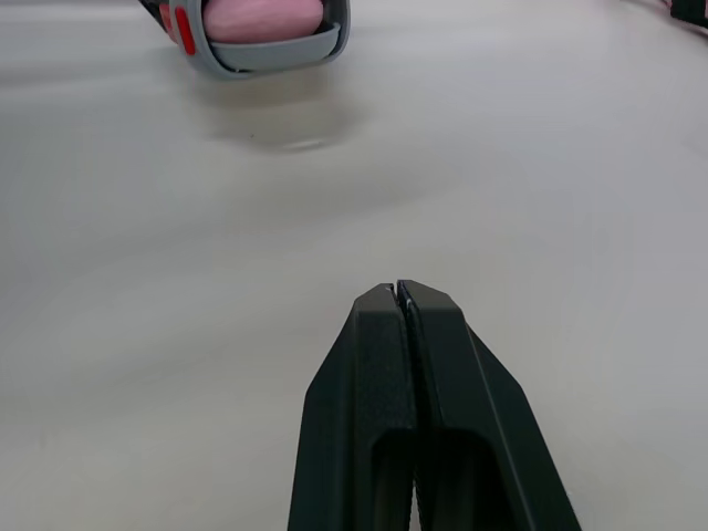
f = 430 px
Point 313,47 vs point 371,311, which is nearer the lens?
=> point 371,311
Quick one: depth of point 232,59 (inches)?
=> 6.0
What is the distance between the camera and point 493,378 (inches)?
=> 2.6
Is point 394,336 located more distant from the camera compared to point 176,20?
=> No
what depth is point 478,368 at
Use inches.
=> 2.5
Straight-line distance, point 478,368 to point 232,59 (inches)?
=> 5.5
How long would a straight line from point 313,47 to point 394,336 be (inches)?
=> 5.1
